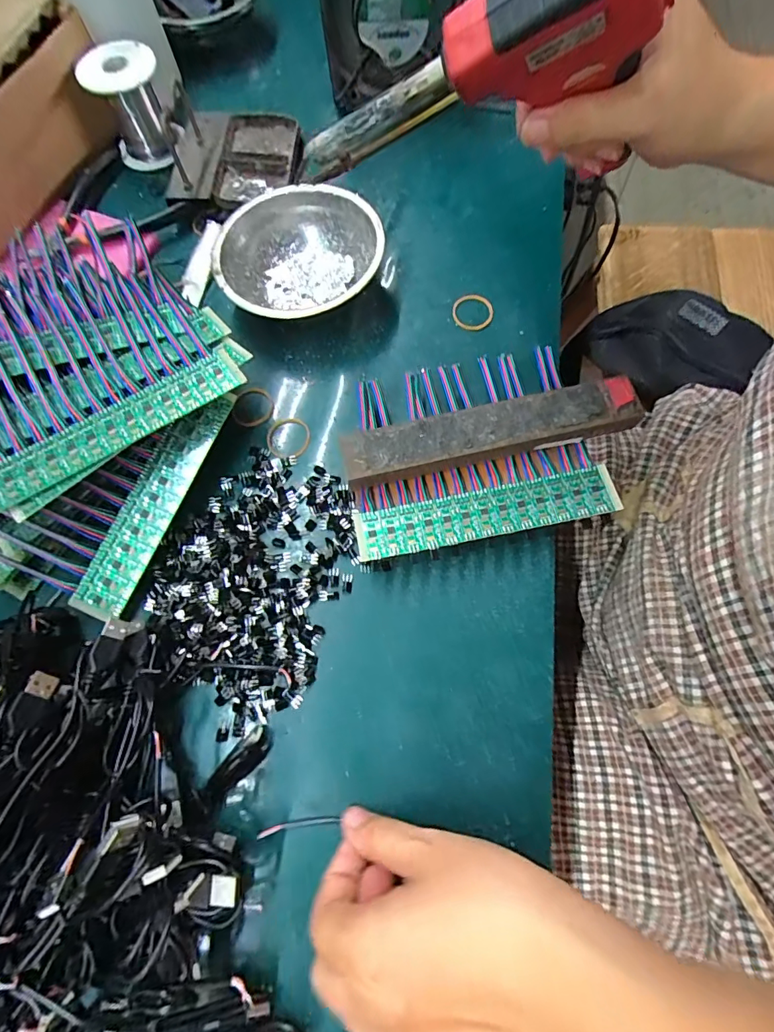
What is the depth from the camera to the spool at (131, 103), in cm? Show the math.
Opposite edges: (122, 39), (144, 171)
True span across the view: about 12.1 cm
Apparent span = sqrt((144 - 122)^2 + (171 - 39)^2) = 134 px
Focal length: about 460 px
Depth = focal length * true span / apparent span = 460 * 12.1 / 134 = 41.5 cm
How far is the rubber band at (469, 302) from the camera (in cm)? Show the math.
Opposite edges: (451, 312), (494, 312)
True span across the view: about 3.4 cm
Apparent span = 494 - 451 = 43 px
Depth = focal length * true span / apparent span = 460 * 3.4 / 43 = 36.4 cm
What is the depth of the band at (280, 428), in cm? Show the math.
Opposite edges: (266, 438), (311, 438)
True span across the view: about 3.2 cm
Apparent span = 311 - 266 = 45 px
Depth = focal length * true span / apparent span = 460 * 3.2 / 45 = 32.7 cm
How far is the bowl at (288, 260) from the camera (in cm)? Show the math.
Opposite edges: (212, 252), (385, 252)
True span across the view: about 13.5 cm
Apparent span = 385 - 212 = 173 px
Depth = focal length * true span / apparent span = 460 * 13.5 / 173 = 35.9 cm
